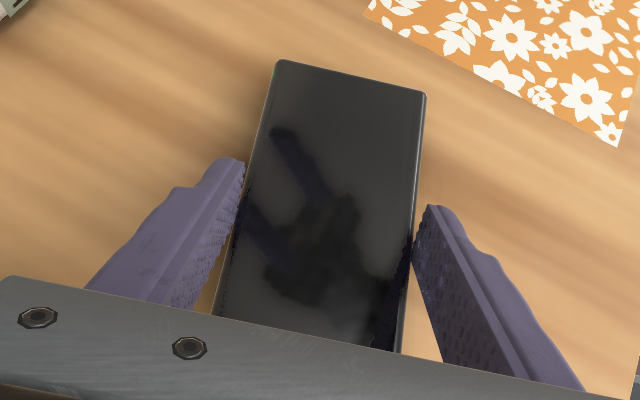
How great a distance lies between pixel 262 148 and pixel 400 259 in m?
0.07

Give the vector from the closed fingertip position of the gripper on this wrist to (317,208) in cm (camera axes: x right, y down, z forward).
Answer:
(-0.5, -0.1, 0.0)

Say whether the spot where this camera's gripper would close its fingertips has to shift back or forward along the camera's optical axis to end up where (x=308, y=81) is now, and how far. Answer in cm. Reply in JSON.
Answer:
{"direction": "forward", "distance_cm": 2.1}

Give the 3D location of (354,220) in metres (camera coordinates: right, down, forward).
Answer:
(0.013, 0.008, 0.186)

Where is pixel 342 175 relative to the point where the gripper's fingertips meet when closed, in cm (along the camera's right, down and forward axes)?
(0.5, -1.4, 0.7)

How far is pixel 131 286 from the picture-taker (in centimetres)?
9.3

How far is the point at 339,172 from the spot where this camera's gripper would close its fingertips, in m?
0.02

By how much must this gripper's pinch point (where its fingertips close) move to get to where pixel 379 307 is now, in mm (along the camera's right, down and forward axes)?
(18, 35, -11)

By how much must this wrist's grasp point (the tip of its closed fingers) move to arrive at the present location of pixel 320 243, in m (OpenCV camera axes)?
(-0.004, 0.012, -0.005)

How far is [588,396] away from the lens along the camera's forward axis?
7.7cm

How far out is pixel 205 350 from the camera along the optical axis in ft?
0.22

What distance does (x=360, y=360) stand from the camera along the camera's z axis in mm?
72

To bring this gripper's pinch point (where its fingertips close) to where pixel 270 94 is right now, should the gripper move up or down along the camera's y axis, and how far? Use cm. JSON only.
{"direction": "up", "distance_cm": 4.9}

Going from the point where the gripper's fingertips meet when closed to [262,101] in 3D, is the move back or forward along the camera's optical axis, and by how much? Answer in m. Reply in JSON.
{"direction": "forward", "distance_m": 0.060}

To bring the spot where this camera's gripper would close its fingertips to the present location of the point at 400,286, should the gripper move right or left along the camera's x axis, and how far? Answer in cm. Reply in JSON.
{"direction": "right", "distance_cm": 2.6}

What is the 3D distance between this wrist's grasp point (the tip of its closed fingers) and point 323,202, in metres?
0.004

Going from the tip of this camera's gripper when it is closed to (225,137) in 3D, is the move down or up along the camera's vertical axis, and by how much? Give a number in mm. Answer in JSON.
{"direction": "up", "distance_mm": 35}

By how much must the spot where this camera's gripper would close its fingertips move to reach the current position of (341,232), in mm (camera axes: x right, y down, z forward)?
(4, 8, -2)

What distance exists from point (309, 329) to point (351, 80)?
10.7cm

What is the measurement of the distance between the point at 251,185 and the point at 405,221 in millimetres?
62
